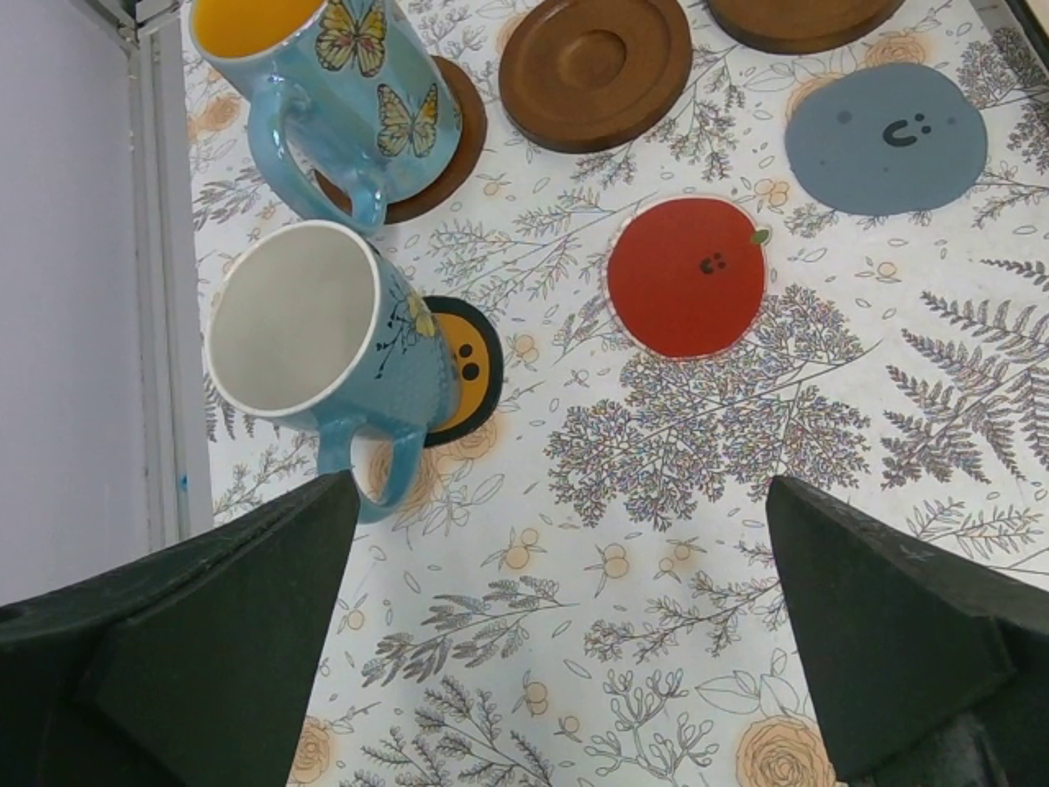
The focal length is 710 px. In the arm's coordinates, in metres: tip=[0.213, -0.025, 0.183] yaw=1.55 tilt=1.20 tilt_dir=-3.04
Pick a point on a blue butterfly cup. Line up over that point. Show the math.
Blue butterfly cup: at (331, 69)
Spot straight below the gripper: (678, 560)
Offset right in the picture ~ -0.125 m
Offset up in the picture ~ 0.201 m
Picture right, in the arm's axes = (cos(yaw), sin(yaw)) = (cos(1.55), sin(1.55)) = (0.021, 1.000)
Picture up, in the arm's axes = (-sin(yaw), cos(yaw)) = (-1.000, 0.021)
Move = offset right * picture right + offset up * picture up = -0.125 * (0.021, 1.000) + 0.201 * (-1.000, 0.021) = (-0.204, -0.121) m
New position = tip + move = (0.213, -0.025) + (-0.204, -0.121) = (0.009, -0.146) m
Length of the move = sqrt((-0.204)**2 + (-0.121)**2) = 0.237 m
Lined up to begin with (within 0.02 m)? 0.237 >= 0.02, so no
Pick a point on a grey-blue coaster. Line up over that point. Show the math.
Grey-blue coaster: at (885, 130)
Spot straight below the gripper: (678, 560)
Offset right in the picture ~ 0.110 m
Offset up in the picture ~ 0.199 m
Picture right, in the arm's axes = (cos(yaw), sin(yaw)) = (cos(1.55), sin(1.55)) = (0.021, 1.000)
Picture up, in the arm's axes = (-sin(yaw), cos(yaw)) = (-1.000, 0.021)
Move = offset right * picture right + offset up * picture up = 0.110 * (0.021, 1.000) + 0.199 * (-1.000, 0.021) = (-0.197, 0.114) m
New position = tip + move = (0.213, -0.025) + (-0.197, 0.114) = (0.016, 0.089) m
Length of the move = sqrt((-0.197)**2 + 0.114**2) = 0.228 m
Lined up to begin with (within 0.02 m)? 0.228 >= 0.02, so no
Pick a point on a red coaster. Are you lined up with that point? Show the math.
Red coaster: at (689, 271)
Spot straight below the gripper: (678, 560)
Offset right in the picture ~ 0.012 m
Offset up in the picture ~ 0.138 m
Picture right, in the arm's axes = (cos(yaw), sin(yaw)) = (cos(1.55), sin(1.55)) = (0.021, 1.000)
Picture up, in the arm's axes = (-sin(yaw), cos(yaw)) = (-1.000, 0.021)
Move = offset right * picture right + offset up * picture up = 0.012 * (0.021, 1.000) + 0.138 * (-1.000, 0.021) = (-0.138, 0.015) m
New position = tip + move = (0.213, -0.025) + (-0.138, 0.015) = (0.075, -0.010) m
Length of the move = sqrt((-0.138)**2 + 0.015**2) = 0.139 m
Lined up (within 0.02 m)? 0.139 >= 0.02, so no
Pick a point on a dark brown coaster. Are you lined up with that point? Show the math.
Dark brown coaster: at (597, 53)
Spot straight below the gripper: (678, 560)
Offset right in the picture ~ -0.031 m
Offset up in the picture ~ 0.277 m
Picture right, in the arm's axes = (cos(yaw), sin(yaw)) = (cos(1.55), sin(1.55)) = (0.021, 1.000)
Picture up, in the arm's axes = (-sin(yaw), cos(yaw)) = (-1.000, 0.021)
Move = offset right * picture right + offset up * picture up = -0.031 * (0.021, 1.000) + 0.277 * (-1.000, 0.021) = (-0.278, -0.025) m
New position = tip + move = (0.213, -0.025) + (-0.278, -0.025) = (-0.065, -0.050) m
Length of the move = sqrt((-0.278)**2 + (-0.025)**2) = 0.279 m
Lined up (within 0.02 m)? 0.279 >= 0.02, so no
